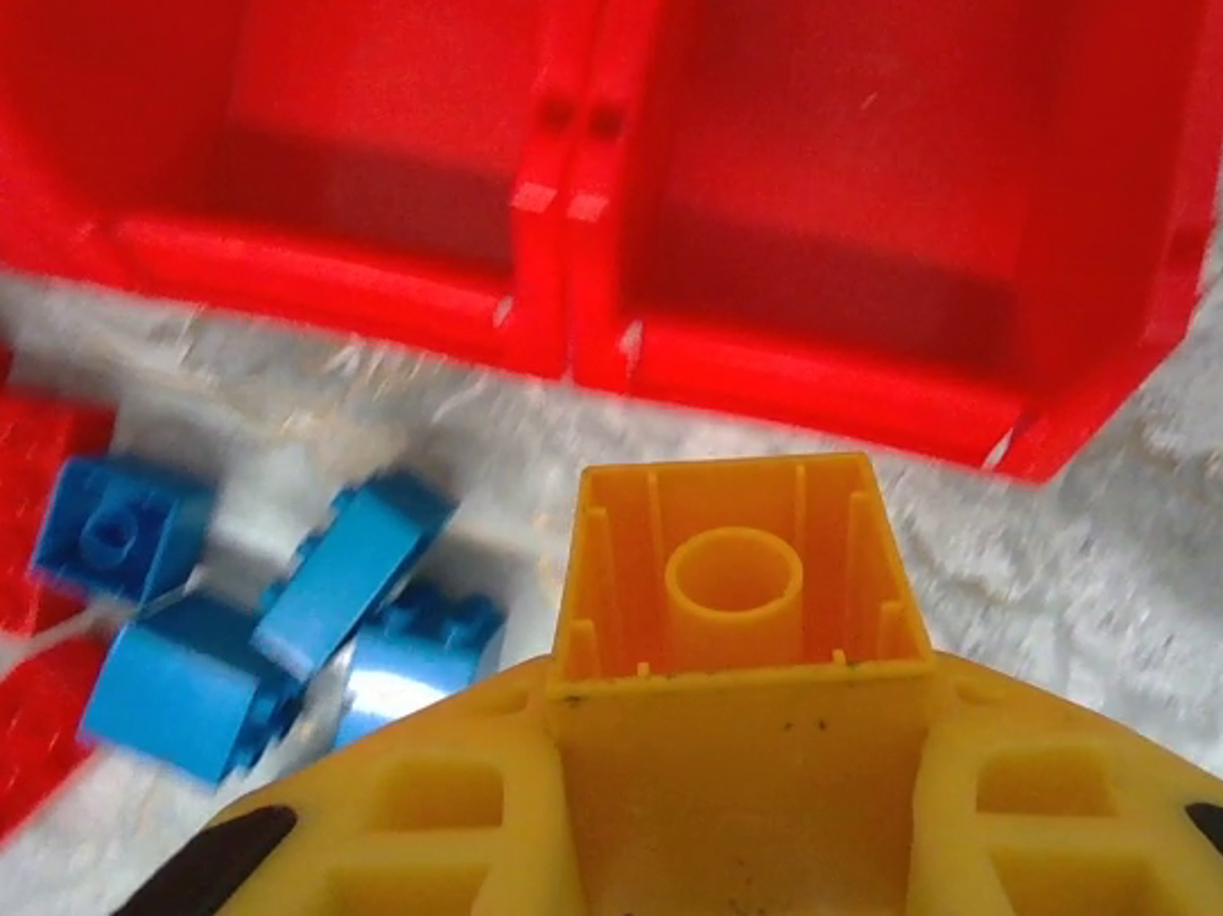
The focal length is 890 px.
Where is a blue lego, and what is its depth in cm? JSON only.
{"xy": [123, 532], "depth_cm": 23.0}
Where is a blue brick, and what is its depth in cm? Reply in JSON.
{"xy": [188, 695], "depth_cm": 22.3}
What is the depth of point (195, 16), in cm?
21.9
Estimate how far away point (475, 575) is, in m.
0.25
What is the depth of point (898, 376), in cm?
20.0
